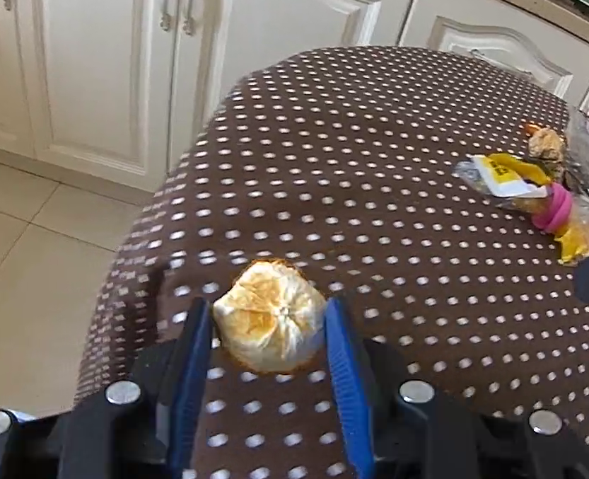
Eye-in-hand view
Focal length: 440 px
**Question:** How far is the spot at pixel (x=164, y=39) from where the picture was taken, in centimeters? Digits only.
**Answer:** 75.5

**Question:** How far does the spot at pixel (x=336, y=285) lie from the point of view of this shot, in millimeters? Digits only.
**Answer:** 179

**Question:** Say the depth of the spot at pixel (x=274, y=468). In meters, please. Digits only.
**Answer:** 0.126

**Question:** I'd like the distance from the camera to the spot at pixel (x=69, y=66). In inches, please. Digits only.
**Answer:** 32.4

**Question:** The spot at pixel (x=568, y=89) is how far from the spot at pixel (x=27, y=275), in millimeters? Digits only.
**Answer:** 1244

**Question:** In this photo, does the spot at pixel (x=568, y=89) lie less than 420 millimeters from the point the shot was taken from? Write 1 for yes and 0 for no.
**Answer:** 0

